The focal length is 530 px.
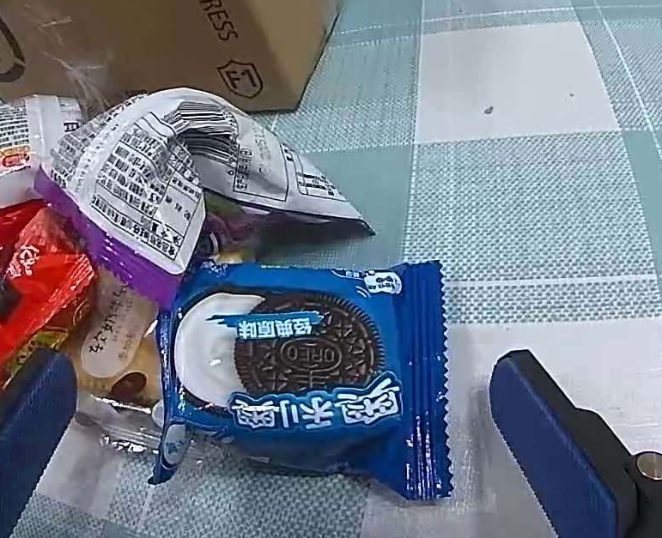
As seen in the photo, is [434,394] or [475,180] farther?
[475,180]

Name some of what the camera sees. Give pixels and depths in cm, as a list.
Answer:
- blue Oreo packet (311, 373): 11.4 cm
- pale packet (113, 347): 14.8 cm
- grey-and-purple bag (156, 184): 12.5 cm

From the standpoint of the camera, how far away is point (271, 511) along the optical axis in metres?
0.126

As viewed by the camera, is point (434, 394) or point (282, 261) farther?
point (282, 261)

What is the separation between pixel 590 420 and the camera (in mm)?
84

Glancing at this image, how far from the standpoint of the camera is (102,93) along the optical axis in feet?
0.766

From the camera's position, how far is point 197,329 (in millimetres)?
116

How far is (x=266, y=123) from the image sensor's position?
0.219m

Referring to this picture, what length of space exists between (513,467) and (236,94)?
0.586 feet

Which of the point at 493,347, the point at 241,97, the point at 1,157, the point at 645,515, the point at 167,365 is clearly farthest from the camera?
the point at 241,97

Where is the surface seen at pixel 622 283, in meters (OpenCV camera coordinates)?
(0.083, 0.006, 0.133)

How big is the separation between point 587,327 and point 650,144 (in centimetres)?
7.5

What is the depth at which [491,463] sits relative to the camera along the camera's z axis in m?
0.119

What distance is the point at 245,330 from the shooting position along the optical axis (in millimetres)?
118

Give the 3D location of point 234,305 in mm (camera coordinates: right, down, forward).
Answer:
(-22, 9, 121)

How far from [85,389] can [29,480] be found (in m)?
0.061

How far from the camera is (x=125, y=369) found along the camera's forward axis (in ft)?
0.472

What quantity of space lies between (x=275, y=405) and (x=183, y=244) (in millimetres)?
45
